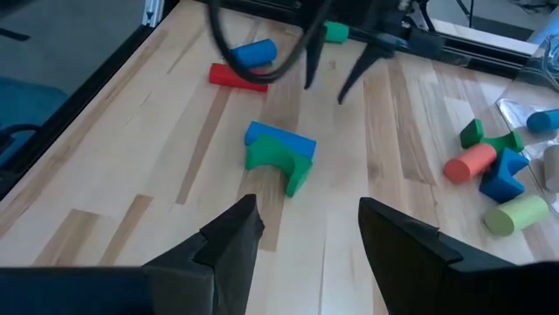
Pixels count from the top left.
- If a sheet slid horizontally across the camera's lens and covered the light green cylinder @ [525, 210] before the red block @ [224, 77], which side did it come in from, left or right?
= right
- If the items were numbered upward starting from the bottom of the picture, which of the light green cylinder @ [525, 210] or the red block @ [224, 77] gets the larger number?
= the red block
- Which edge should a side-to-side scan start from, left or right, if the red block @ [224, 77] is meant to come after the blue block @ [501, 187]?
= right
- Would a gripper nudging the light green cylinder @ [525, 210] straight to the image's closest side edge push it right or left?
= right
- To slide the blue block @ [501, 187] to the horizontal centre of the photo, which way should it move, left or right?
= left
